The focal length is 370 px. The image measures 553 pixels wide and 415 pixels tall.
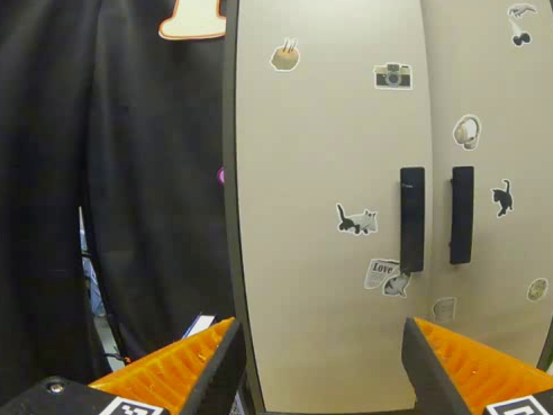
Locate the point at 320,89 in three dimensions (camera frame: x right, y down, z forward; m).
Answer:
(0.053, -0.166, 0.421)

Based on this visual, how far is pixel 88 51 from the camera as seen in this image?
70.0 centimetres

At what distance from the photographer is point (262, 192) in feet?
1.473

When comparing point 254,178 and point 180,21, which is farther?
point 180,21

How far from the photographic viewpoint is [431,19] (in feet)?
1.304

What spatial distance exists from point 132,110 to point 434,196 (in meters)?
0.704

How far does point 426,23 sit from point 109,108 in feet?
2.330

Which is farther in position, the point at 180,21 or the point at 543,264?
the point at 180,21

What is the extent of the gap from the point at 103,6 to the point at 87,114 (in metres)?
0.333

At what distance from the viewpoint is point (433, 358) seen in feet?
0.370

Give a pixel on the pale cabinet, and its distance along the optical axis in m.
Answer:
(393,172), 0.428 m

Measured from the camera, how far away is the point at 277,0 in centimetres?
40.9

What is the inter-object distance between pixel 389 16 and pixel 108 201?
2.421 feet

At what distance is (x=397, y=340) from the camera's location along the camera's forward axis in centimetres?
47.0

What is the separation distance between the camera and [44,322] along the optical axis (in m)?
0.582

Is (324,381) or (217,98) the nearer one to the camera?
(324,381)

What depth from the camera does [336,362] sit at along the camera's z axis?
483mm

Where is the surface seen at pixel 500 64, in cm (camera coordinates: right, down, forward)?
(31.2, -22.3, 39.4)
